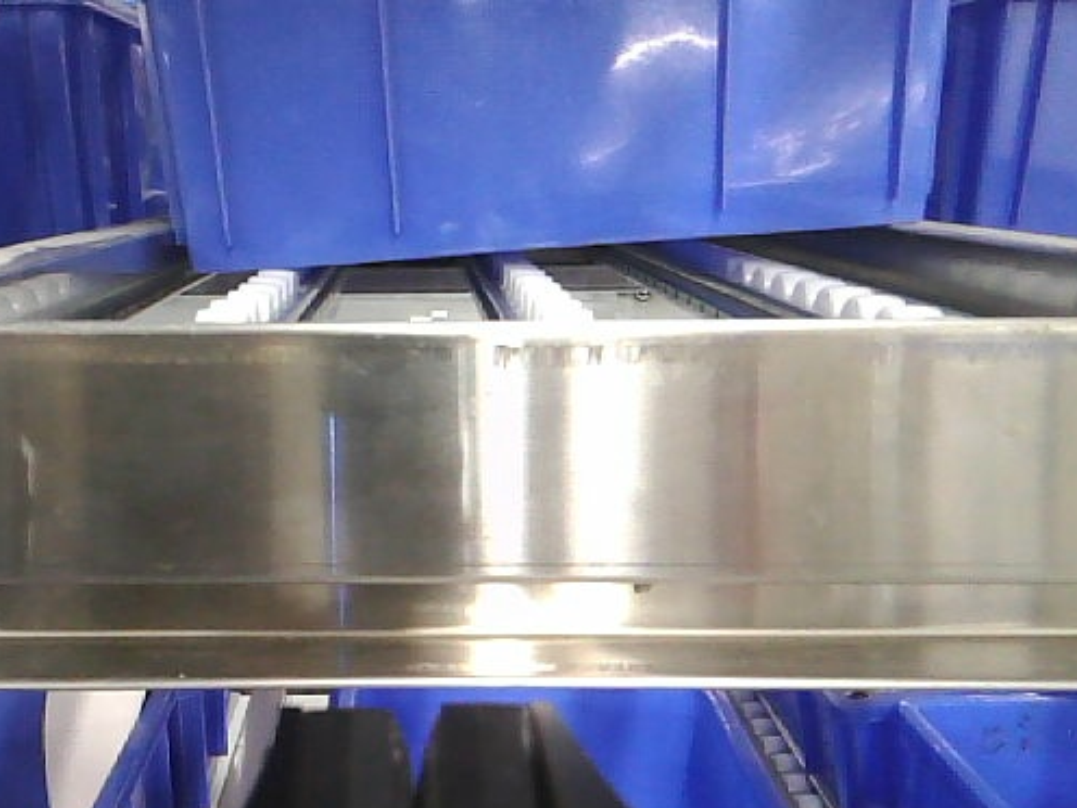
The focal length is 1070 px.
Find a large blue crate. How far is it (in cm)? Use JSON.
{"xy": [346, 129], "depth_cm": 61.0}
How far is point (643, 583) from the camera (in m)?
0.274
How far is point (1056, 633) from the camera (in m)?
0.277
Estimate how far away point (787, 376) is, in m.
0.256
